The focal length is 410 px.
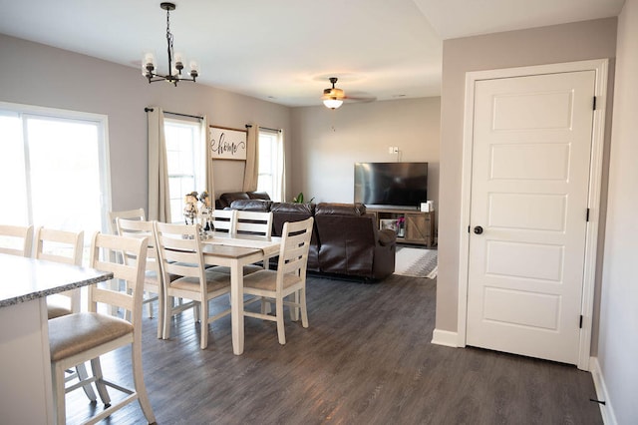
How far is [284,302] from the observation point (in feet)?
11.8

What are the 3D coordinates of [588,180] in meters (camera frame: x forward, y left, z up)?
(2.79, -1.84, 0.22)

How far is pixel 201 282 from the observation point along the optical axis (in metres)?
3.15

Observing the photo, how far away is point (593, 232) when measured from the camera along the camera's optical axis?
2.79m

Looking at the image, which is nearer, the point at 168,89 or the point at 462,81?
the point at 462,81

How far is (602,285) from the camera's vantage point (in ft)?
9.10

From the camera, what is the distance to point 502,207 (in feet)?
10.0

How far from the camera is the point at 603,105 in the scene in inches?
106

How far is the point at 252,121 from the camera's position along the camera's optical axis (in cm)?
764

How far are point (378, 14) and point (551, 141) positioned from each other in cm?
175

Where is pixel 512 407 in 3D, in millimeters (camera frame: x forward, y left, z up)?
(2438, -1154, -1160)

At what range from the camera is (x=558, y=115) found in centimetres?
284

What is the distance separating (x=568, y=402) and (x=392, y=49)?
3.67 metres

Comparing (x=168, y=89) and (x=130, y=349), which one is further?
(x=168, y=89)

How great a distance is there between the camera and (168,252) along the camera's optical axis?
3229 mm

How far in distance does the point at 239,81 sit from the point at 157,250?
370 cm

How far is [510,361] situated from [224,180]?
529 centimetres

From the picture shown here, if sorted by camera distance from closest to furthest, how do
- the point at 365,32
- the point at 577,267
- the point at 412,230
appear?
the point at 577,267 < the point at 365,32 < the point at 412,230

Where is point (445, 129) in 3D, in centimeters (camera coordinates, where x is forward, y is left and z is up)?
(321, -99, 65)

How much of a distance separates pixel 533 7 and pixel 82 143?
469 cm

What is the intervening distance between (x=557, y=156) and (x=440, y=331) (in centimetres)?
160

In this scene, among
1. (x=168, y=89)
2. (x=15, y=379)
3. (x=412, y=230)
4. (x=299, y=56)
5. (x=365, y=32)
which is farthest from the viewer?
(x=412, y=230)

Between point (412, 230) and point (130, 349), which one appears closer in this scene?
point (130, 349)
